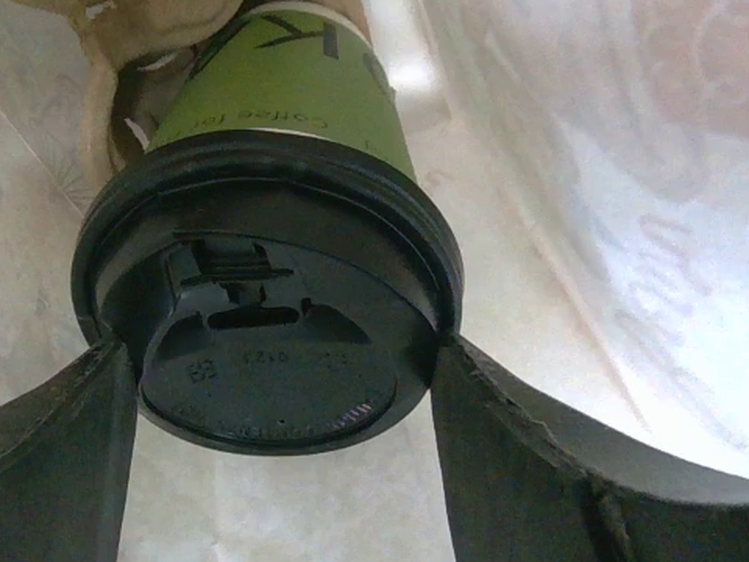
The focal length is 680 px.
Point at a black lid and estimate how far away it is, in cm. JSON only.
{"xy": [266, 269], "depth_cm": 13.1}
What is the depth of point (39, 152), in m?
0.24
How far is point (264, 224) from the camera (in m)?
0.13
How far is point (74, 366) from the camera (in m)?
0.12
